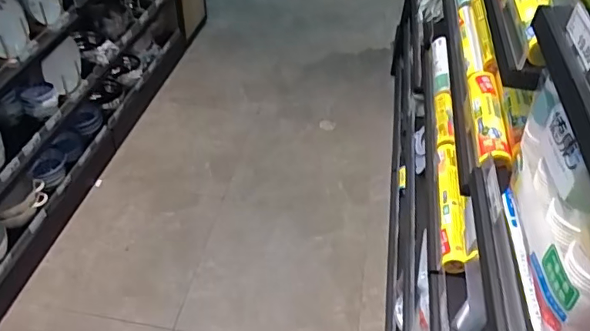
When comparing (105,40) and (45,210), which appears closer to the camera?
(45,210)

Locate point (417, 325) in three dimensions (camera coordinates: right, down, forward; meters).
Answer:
(0.286, 0.372, 1.151)

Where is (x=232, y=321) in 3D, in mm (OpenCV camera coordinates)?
(-205, 510, 1616)

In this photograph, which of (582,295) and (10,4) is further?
(10,4)

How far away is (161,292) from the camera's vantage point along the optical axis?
66.36 inches

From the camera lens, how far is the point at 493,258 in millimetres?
688

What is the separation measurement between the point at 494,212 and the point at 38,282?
1.539 m

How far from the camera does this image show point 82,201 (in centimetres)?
200.5

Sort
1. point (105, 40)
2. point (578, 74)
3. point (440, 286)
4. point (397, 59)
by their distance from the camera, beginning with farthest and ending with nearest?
point (397, 59) → point (105, 40) → point (440, 286) → point (578, 74)

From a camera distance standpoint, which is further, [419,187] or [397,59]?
[397,59]

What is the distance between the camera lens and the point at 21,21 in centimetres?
164.4

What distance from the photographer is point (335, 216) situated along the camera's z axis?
1923 millimetres

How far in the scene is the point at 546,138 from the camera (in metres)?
0.589

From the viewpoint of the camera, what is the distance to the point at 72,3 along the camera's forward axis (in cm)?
189.3

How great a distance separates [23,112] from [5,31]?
27.8 centimetres

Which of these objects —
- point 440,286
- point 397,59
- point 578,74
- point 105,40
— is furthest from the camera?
point 397,59

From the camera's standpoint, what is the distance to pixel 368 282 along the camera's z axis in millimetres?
1663

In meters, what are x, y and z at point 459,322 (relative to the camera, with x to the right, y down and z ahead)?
(0.298, 0.286, 0.897)

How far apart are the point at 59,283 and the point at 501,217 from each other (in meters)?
1.528

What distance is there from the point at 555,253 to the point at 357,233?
1.316 meters

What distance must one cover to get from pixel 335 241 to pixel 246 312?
0.430 meters

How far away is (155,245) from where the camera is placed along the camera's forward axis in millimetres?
1822

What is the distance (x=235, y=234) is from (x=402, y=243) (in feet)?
2.068
